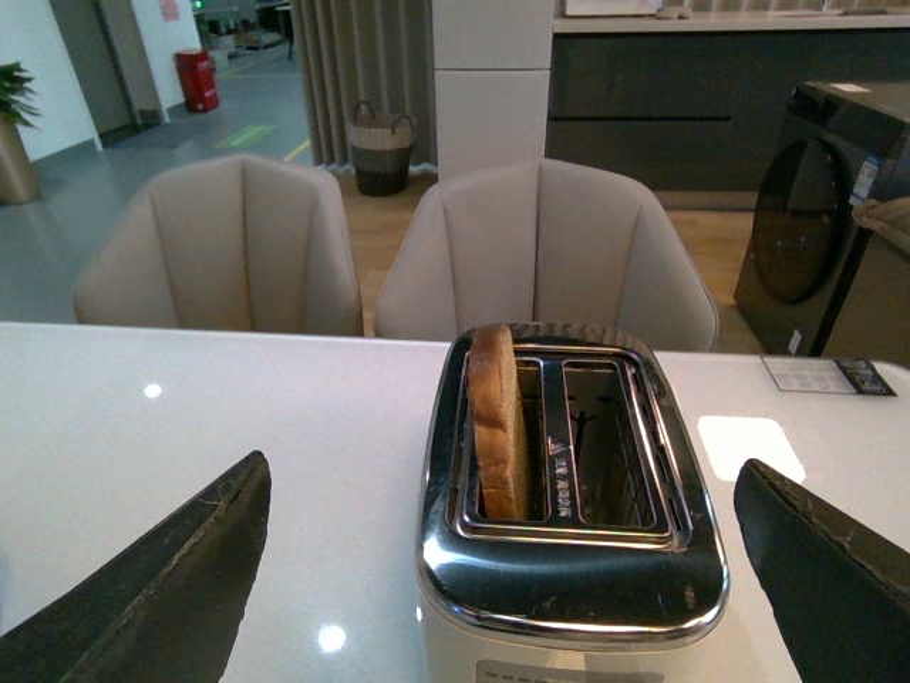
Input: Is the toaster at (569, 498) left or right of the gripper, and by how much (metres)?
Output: Right: 0.05 m.
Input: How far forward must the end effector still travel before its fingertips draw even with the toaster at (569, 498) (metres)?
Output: About 0.14 m.
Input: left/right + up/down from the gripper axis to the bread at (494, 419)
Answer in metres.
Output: Right: 0.01 m and down: 0.11 m.
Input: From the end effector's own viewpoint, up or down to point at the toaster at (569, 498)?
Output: Down.
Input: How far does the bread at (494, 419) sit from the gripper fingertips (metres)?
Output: About 0.20 m.
